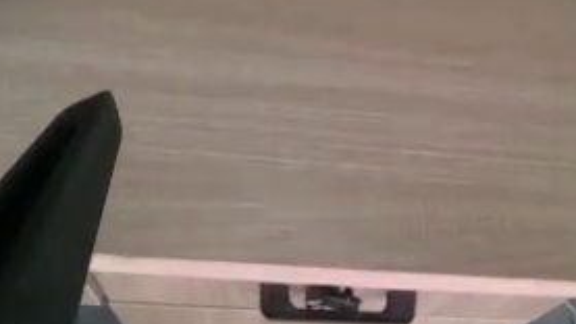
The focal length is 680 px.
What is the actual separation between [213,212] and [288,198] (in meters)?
0.043

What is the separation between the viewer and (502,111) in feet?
1.427

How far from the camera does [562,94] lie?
44.7cm

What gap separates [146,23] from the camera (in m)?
0.439

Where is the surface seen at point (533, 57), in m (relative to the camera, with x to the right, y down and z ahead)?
(0.170, -0.073, 0.460)

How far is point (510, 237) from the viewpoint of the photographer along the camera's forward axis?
15.42 inches

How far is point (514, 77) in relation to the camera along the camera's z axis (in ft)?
1.474

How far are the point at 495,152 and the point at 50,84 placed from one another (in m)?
0.274

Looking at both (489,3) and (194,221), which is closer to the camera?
(194,221)

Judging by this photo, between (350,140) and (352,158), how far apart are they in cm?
1.3

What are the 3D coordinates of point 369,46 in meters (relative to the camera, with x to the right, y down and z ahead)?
(0.054, -0.077, 0.449)

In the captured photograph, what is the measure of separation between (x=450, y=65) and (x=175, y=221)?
20.9 cm

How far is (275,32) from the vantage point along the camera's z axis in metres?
0.447

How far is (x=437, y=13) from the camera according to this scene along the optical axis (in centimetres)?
46.9

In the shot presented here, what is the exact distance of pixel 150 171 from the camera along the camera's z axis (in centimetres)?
38.9

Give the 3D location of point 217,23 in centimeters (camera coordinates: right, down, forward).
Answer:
(-4.6, -9.1, 44.5)

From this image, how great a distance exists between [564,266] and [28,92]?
0.329 meters

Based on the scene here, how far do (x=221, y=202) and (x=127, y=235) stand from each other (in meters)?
0.053

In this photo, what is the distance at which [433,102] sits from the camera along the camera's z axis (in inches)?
17.04
